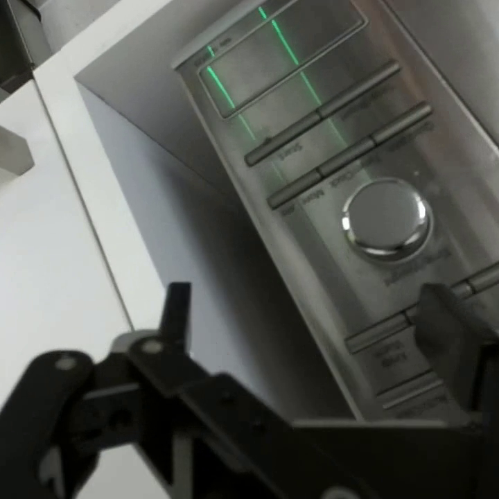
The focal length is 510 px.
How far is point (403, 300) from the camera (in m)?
0.18
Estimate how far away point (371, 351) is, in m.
0.18
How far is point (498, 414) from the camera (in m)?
0.09
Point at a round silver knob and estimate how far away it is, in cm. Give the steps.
Location: (385, 222)
Endpoints: (359, 188), (415, 252)
Apparent size = sqrt((415 - 359)^2 + (252 - 188)^2) = 85 px
Actual size: about 2.9 cm
Depth = focal length * actual size / apparent size = 510 * 2.9 / 85 = 17.4 cm
